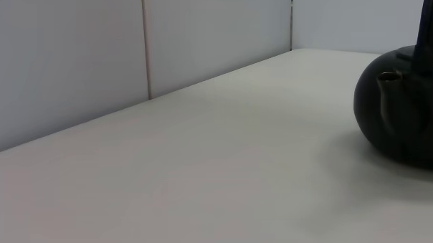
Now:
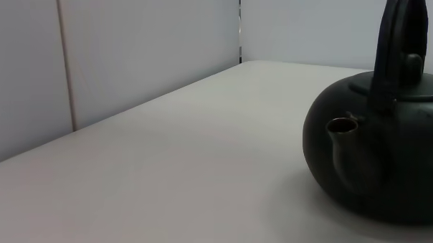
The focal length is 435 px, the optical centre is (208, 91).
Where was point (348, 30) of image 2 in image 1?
[396, 21]
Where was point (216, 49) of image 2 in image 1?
[269, 36]
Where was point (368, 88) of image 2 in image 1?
[411, 55]
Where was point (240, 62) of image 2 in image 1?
[290, 49]
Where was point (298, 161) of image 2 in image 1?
[348, 124]
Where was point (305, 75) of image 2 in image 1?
[353, 62]
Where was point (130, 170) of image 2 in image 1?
[204, 127]
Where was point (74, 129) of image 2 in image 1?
[149, 97]
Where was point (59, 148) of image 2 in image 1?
[142, 110]
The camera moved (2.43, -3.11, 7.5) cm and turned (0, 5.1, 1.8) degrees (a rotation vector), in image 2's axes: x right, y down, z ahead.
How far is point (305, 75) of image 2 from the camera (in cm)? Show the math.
Match in image 1: (353, 62)
Lens distortion: small
Without the rotation = (353, 62) rotated by (0, -5.1, -1.8) degrees = (310, 59)
Parallax in y = 59 - 75 = -16 px
Pixels from centre = 59 - 91 = -32 px
Depth = (focal length * move down - pixels from centre * move ahead) / parallax = (435 * (-3.11) - (-32) * 7.5) / (-16) = (-1352.85 - (-240)) / (-16) = -1112.85 / (-16) = 69.6 cm
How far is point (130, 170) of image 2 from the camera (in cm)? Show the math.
Match in image 1: (204, 127)
Lens distortion: small
Without the rotation = (204, 127) rotated by (0, -5.1, -1.8) degrees = (166, 128)
Parallax in y = 128 - 170 = -42 px
Pixels from centre = 128 - 91 = 37 px
Depth = (focal length * move down - pixels from centre * move ahead) / parallax = (435 * (-3.11) - 37 * 7.5) / (-42) = (-1352.85 - 277.5) / (-42) = -1630.35 / (-42) = 38.8 cm
